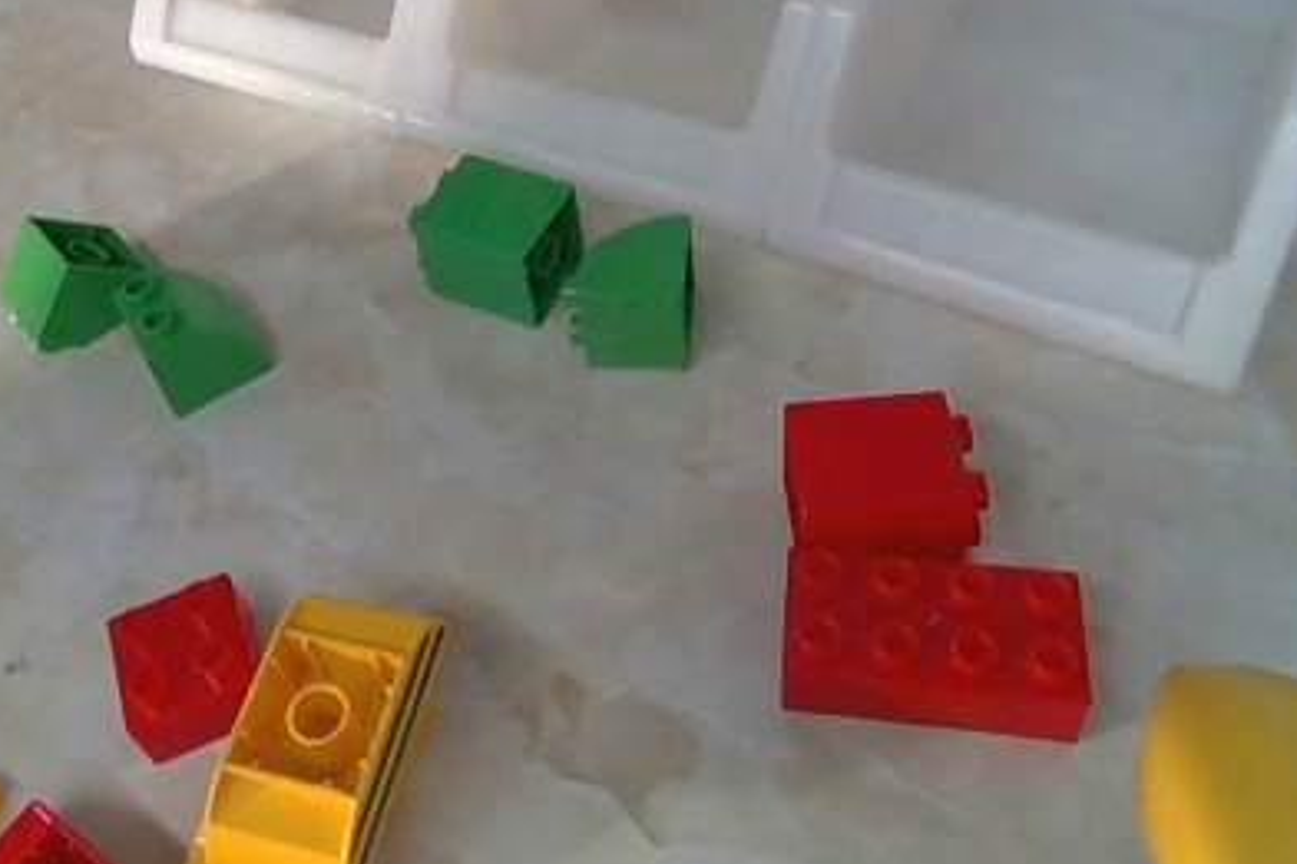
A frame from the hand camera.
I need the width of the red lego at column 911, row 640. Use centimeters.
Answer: 3.4 cm
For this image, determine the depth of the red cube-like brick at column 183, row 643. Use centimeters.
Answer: 30.9 cm
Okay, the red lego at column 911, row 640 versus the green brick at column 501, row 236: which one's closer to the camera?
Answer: the red lego
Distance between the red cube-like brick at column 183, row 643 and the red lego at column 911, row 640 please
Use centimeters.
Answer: 16.7 cm
